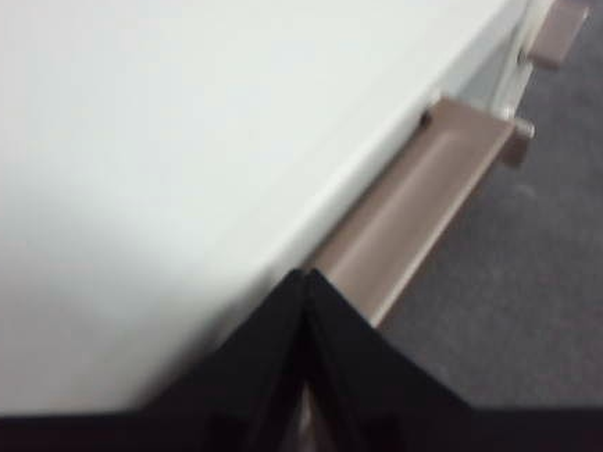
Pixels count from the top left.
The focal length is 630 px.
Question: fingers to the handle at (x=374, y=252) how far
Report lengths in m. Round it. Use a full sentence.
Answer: Right now, the handle at (x=374, y=252) is 0.05 m from the gripper tips.

